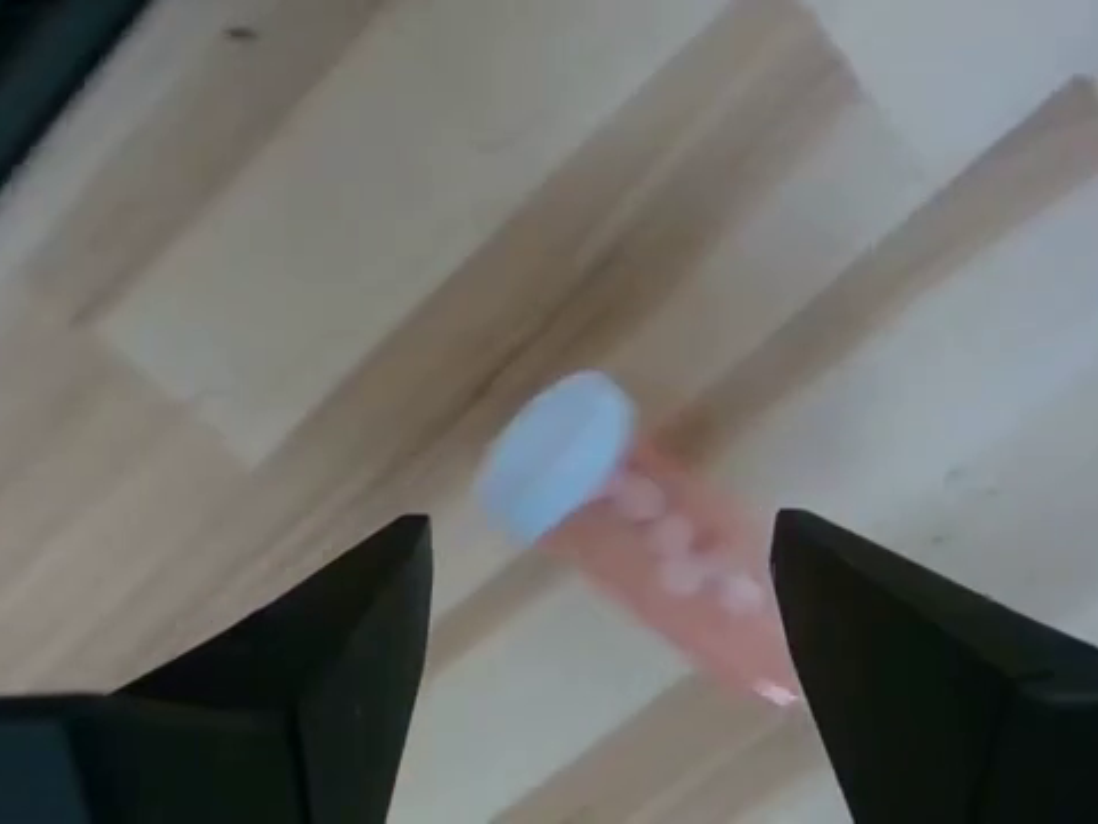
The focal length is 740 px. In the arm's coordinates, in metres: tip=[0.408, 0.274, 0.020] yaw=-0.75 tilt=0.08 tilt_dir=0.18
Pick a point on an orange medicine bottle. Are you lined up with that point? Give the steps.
Orange medicine bottle: pixel (655, 539)
Going straight down, the gripper lands at: (578, 503)
Offset right in the image ≈ 0.015 m
Offset up in the image ≈ -0.012 m
Image right, in the arm's axes = (cos(yaw), sin(yaw)) = (cos(-0.75), sin(-0.75)) = (0.732, -0.682)
Image up, in the arm's axes = (-sin(yaw), cos(yaw)) = (0.682, 0.732)
Move = offset right × image right + offset up × image up = 0.015 × (0.732, -0.682) + (-0.012) × (0.682, 0.732) = (0.003, -0.019) m
Target = tip + move = (0.408, 0.274) + (0.003, -0.019) = (0.411, 0.255) m
Distance to move = √(0.003² + (-0.019)²) = 0.019 m
Lined up (within 0.02 m)? 0.019 < 0.02, so yes
